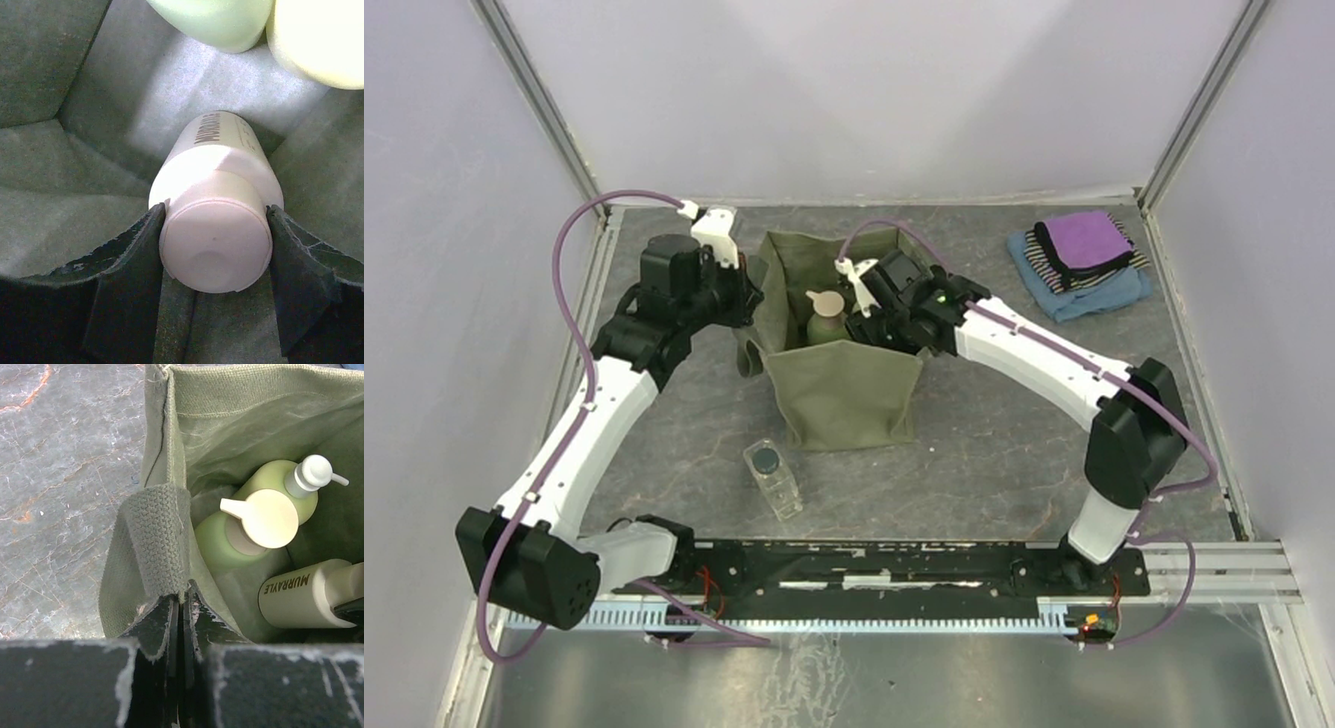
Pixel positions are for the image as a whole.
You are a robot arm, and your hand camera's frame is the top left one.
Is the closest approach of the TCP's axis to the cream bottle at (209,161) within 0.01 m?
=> no
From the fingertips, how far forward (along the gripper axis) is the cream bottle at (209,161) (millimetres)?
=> About 17 mm.
